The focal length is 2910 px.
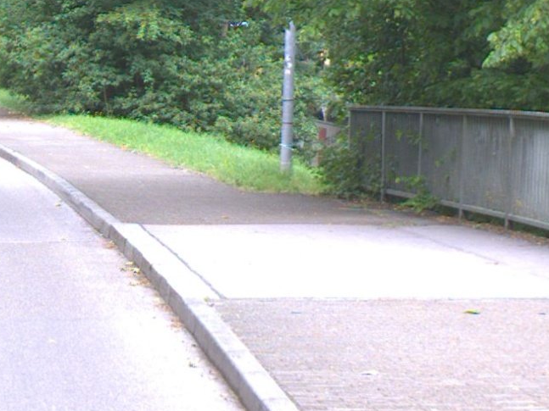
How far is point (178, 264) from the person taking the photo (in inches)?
780

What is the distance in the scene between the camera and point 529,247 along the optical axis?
21.6 meters

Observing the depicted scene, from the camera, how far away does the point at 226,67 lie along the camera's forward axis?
2409 inches

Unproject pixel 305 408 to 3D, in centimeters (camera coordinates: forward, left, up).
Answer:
(1169, -12, -81)

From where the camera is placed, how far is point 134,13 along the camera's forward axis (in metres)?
60.6

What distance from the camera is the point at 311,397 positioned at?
1214cm

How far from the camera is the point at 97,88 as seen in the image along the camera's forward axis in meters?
62.4

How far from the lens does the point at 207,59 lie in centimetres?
6141

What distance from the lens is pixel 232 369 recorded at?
1434 cm

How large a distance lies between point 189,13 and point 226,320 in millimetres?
44816

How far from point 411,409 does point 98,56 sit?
165ft

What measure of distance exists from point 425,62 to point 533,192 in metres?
7.51

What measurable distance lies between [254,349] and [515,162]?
1089 cm

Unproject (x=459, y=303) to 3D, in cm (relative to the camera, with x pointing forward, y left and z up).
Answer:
(1672, -105, -56)

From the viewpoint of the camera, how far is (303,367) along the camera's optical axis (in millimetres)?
13387

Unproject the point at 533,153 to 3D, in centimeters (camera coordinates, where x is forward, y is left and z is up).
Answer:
(2409, -213, 42)
